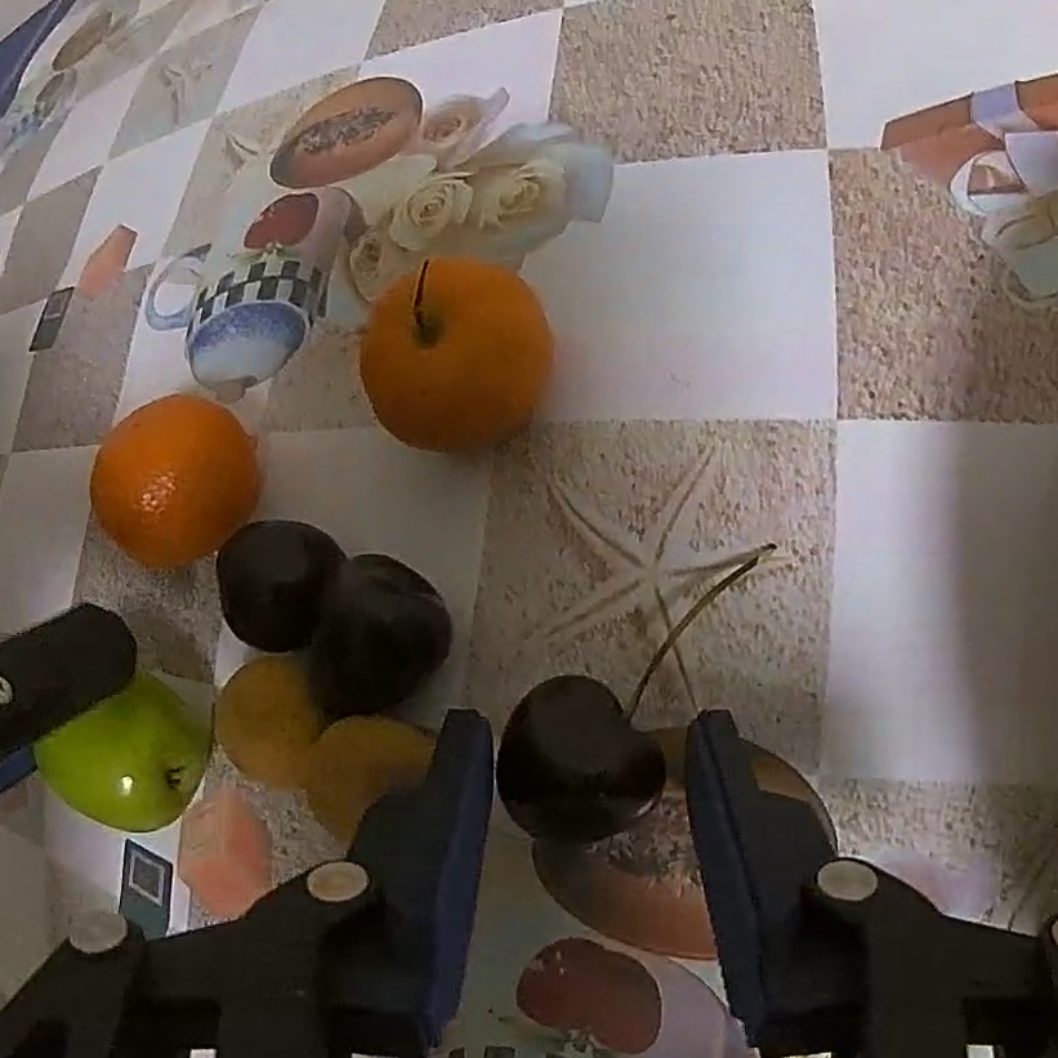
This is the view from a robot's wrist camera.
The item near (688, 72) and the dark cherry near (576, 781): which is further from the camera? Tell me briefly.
The item near (688, 72) is more distant.
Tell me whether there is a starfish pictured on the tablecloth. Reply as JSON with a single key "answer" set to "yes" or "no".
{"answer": "yes"}
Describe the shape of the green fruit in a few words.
Roughly round
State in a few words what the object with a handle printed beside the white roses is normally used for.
Drinking hot drinks
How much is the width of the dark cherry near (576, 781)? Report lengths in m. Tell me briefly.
Something like 0.024 meters.
